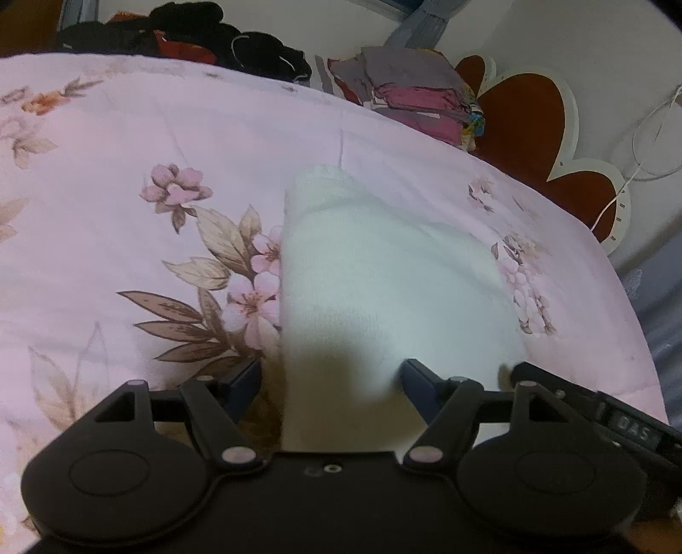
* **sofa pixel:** not in this picture
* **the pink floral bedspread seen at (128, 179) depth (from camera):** 17.8 cm
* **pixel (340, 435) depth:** 14.1 cm
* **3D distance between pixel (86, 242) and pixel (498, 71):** 180.8 cm
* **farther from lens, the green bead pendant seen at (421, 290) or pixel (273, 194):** not in frame
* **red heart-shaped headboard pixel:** (524, 124)
